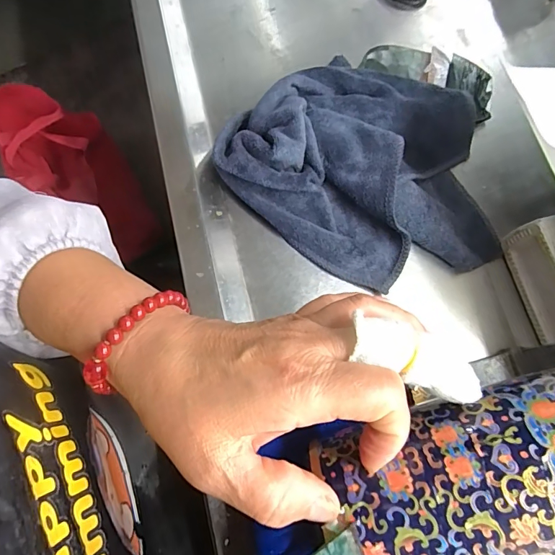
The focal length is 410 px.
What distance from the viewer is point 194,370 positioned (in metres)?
0.178

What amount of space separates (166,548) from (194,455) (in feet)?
0.668

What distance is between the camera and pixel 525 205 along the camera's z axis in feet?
1.195

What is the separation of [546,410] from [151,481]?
0.908 ft

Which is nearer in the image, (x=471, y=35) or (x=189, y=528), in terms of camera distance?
(x=189, y=528)

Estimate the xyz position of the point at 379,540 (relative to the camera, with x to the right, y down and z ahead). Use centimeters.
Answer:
(4.2, 10.9, 17.2)

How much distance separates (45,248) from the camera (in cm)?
23.1

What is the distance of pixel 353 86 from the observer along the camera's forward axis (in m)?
0.341

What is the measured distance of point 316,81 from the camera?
1.104 ft

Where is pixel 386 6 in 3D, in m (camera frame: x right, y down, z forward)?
(0.108, -0.270, 0.412)

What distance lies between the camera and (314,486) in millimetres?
170

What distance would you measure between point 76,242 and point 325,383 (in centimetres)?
17.1

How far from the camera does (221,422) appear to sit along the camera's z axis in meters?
0.166

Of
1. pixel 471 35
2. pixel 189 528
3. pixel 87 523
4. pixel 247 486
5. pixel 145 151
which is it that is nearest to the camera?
pixel 247 486

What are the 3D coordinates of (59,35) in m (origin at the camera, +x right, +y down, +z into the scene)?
(-0.693, -0.769, 1.318)

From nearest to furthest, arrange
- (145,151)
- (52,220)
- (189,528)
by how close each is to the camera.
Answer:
(52,220) < (189,528) < (145,151)

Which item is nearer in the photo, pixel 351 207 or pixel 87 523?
pixel 87 523

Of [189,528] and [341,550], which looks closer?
[341,550]

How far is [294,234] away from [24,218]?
0.176 m

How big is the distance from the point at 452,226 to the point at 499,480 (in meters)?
0.209

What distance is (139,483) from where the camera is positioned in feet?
1.042

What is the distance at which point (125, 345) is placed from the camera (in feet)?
0.636

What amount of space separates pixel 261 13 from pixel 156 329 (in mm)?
333
